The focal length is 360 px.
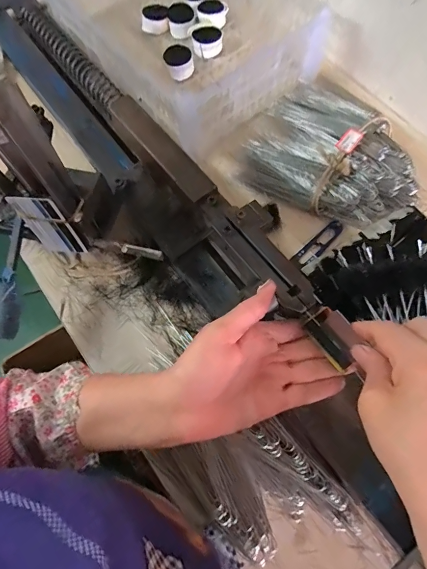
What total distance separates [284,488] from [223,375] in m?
0.214

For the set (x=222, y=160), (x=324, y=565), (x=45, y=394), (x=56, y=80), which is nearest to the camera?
(x=45, y=394)

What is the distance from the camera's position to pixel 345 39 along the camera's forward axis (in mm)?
553

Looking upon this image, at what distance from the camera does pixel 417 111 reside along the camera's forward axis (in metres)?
0.544

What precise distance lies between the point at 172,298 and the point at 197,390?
229mm

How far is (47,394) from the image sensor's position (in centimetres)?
30.3

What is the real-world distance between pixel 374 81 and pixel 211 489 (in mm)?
629

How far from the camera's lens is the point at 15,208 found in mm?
373

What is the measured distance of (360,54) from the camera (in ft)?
1.845

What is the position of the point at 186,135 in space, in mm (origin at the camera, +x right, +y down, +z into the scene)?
(-38, -207, 499)

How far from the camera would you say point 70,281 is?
0.499 metres

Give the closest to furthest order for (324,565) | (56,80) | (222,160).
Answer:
1. (324,565)
2. (222,160)
3. (56,80)

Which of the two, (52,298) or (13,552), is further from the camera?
(52,298)

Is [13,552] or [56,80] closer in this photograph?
[13,552]

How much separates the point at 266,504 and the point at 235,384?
20.9cm

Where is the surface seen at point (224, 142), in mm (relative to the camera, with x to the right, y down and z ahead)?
(16, -222, 560)

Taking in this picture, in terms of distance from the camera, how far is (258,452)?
0.398 m

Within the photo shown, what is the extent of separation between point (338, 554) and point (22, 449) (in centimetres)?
33.1

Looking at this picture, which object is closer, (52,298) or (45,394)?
(45,394)

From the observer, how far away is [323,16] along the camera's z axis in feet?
1.632

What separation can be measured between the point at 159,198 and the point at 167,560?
37.3 cm

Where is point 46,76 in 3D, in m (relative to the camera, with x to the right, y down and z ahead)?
(-0.346, -0.431, 0.746)

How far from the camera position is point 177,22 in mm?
618
